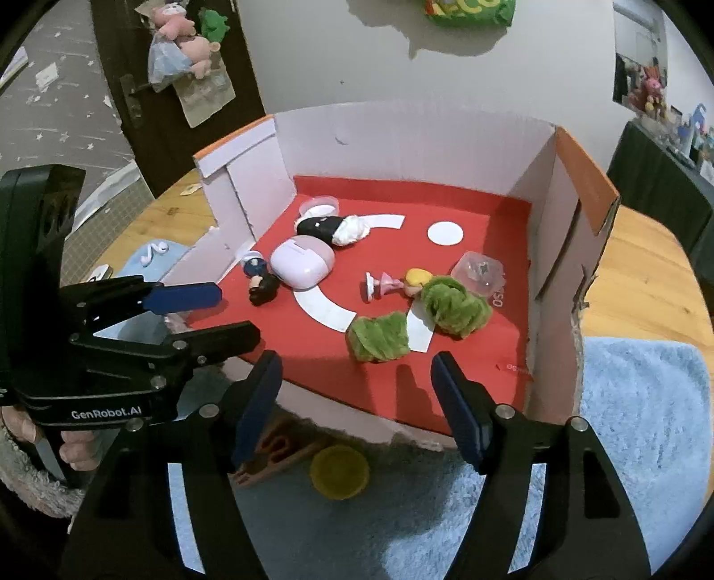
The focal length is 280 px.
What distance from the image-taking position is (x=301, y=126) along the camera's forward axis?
9.96 inches

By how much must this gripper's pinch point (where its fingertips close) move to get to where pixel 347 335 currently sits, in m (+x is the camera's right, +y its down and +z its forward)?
(-0.006, -0.003, 0.052)

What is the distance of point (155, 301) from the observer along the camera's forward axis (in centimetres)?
15.3

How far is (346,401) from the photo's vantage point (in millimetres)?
148

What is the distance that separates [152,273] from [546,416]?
0.40 metres

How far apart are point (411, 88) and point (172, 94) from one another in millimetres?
1063

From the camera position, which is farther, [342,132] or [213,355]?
[342,132]

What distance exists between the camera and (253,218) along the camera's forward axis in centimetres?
26.6

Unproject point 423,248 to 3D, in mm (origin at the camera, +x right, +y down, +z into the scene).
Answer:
(58, -31, 230)

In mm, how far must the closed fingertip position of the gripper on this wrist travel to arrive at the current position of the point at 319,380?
44

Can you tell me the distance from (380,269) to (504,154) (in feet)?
0.49

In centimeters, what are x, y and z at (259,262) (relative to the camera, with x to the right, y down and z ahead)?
(-8.0, -1.9, 22.2)

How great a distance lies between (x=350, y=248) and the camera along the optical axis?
24.2cm

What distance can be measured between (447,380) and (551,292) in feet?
0.39

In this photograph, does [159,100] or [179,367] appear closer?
[179,367]

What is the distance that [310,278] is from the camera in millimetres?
205

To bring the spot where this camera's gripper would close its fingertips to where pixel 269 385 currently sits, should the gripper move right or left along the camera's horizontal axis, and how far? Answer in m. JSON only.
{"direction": "left", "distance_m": 0.034}

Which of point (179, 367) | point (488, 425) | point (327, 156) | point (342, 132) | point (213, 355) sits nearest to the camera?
point (488, 425)

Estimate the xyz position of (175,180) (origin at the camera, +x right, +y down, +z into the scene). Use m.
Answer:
(-0.814, -0.472, 0.988)

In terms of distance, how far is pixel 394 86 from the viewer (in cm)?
97.8

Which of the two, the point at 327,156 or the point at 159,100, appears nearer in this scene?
the point at 327,156

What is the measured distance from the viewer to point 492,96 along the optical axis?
0.82 m

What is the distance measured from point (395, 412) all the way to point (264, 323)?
114mm

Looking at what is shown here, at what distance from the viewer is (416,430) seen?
0.428ft

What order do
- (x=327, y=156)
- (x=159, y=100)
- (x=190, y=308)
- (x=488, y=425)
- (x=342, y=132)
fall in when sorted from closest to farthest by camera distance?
(x=488, y=425), (x=190, y=308), (x=342, y=132), (x=327, y=156), (x=159, y=100)

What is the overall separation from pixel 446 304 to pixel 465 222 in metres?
0.12

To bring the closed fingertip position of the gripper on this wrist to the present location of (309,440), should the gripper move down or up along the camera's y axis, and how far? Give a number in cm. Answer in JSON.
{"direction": "down", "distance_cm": 5.0}
